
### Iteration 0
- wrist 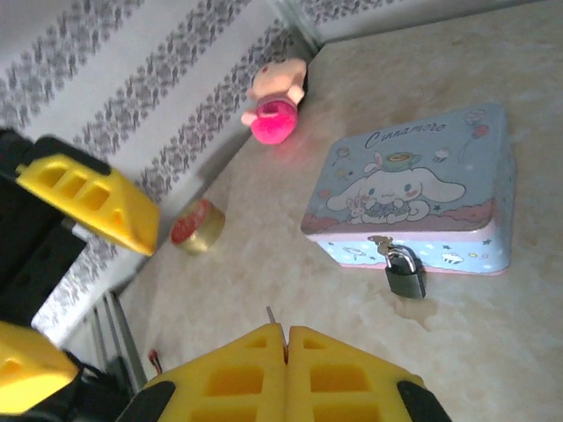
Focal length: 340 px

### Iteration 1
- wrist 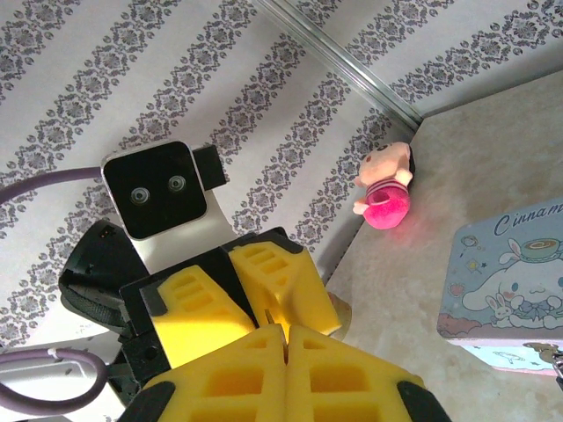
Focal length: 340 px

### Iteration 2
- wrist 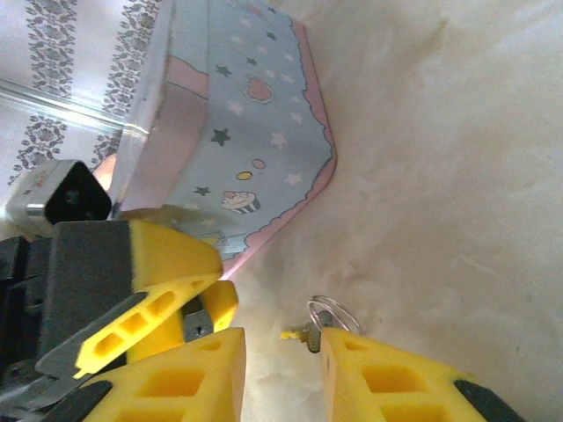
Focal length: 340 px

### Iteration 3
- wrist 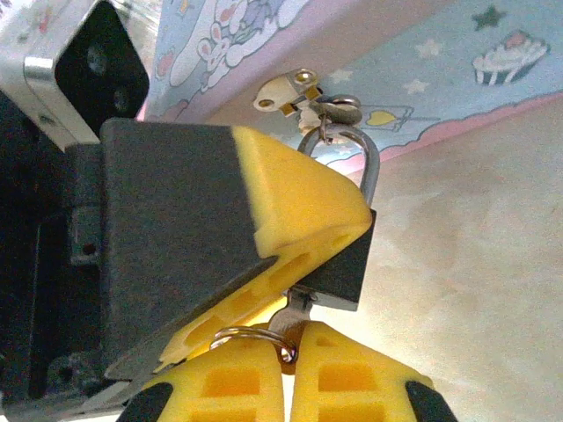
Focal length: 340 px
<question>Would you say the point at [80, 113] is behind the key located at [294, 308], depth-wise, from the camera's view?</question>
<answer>Yes.</answer>
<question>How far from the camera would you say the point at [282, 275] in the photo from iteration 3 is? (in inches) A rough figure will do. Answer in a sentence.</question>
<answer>Seen from the camera, the point at [282, 275] in the photo from iteration 3 lies at a depth of 3 inches.</answer>
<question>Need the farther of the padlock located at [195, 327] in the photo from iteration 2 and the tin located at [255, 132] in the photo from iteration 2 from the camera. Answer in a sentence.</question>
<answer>In terms of distance to the camera, between the padlock located at [195, 327] in the photo from iteration 2 and the tin located at [255, 132] in the photo from iteration 2 the larger belongs to the padlock.</answer>
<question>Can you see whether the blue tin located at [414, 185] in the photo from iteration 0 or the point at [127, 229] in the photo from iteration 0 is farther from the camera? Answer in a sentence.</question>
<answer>Out of the blue tin located at [414, 185] in the photo from iteration 0 and the point at [127, 229] in the photo from iteration 0, the one further from the camera is the blue tin located at [414, 185] in the photo from iteration 0.</answer>
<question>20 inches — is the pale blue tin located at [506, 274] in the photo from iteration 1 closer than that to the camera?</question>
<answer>Yes.</answer>
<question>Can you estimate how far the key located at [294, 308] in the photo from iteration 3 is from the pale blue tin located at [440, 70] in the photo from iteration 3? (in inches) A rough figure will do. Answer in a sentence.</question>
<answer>The pale blue tin located at [440, 70] in the photo from iteration 3 and the key located at [294, 308] in the photo from iteration 3 sit about 3 inches from each other.</answer>
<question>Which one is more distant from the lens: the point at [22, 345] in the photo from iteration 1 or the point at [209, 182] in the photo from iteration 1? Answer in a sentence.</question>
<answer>Ranking the point at [22, 345] in the photo from iteration 1 and the point at [209, 182] in the photo from iteration 1 by depth, the farther comes out as the point at [22, 345] in the photo from iteration 1.</answer>
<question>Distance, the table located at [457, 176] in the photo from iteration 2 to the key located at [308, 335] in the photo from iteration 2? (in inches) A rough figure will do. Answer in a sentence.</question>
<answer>From the table located at [457, 176] in the photo from iteration 2 to the key located at [308, 335] in the photo from iteration 2 it is 3 inches.</answer>
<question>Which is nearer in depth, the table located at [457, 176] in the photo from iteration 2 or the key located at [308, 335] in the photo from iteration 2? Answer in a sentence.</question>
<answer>Of the table located at [457, 176] in the photo from iteration 2 and the key located at [308, 335] in the photo from iteration 2, the lower depth value goes to the table.</answer>
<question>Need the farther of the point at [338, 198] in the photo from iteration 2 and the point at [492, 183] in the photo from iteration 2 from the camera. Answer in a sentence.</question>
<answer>As for the point at [338, 198] in the photo from iteration 2 and the point at [492, 183] in the photo from iteration 2, the farther away is the point at [338, 198] in the photo from iteration 2.</answer>
